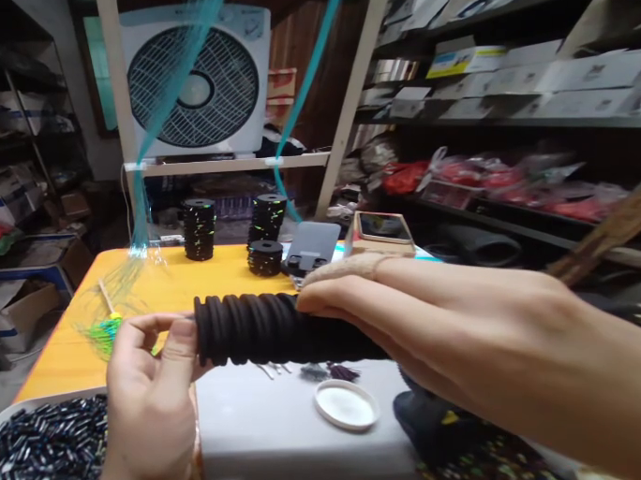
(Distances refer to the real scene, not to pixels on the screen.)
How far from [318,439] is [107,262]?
0.486 meters

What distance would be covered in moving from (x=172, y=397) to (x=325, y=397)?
21.1cm

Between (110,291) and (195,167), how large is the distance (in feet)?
1.254

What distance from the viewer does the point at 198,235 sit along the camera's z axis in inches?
21.02

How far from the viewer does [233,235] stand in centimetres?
87.1

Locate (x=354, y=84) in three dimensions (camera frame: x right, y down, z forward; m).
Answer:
(0.049, -0.376, 0.666)

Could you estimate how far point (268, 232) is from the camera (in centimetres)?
60.6

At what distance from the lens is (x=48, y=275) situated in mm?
861

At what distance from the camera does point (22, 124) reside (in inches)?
42.14

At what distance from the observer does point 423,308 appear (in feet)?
0.404

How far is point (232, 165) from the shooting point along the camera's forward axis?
0.644 m

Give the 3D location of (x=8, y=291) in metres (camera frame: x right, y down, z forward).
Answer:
(-1.082, 0.243, 0.739)

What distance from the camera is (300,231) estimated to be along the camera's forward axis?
0.552 metres

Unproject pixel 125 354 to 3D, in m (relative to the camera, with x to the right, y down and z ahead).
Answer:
(-0.107, 0.091, 0.145)

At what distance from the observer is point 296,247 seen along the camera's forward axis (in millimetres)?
537
